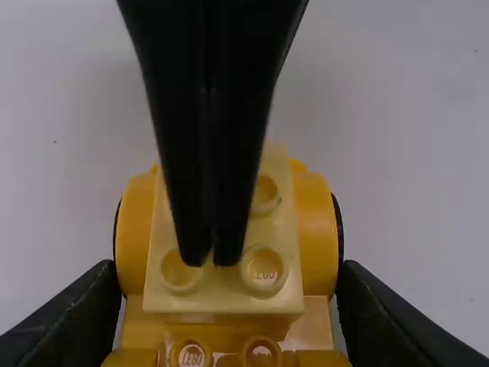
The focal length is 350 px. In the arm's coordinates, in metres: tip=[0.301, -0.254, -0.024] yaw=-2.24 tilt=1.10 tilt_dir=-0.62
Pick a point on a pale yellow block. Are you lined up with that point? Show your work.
Pale yellow block: pixel (221, 297)
Going straight down, the gripper lands at: (225, 281)
Offset right in the image ~ 0.001 m
Offset up in the image ~ -0.009 m
Image right, in the arm's axes = (cos(yaw), sin(yaw)) = (cos(-2.24), sin(-2.24)) = (-0.620, -0.784)
Image up, in the arm's axes = (-sin(yaw), cos(yaw)) = (0.784, -0.620)
Move = offset right * image right + offset up * image up = 0.001 * (-0.620, -0.784) + (-0.009) * (0.784, -0.620) = (-0.008, 0.005) m
New position = tip + move = (0.301, -0.254) + (-0.008, 0.005) = (0.293, -0.249) m
Length of the move = sqrt((-0.008)**2 + 0.005**2) = 0.009 m
Lined up (within 0.02 m)? 0.009 < 0.02, so yes
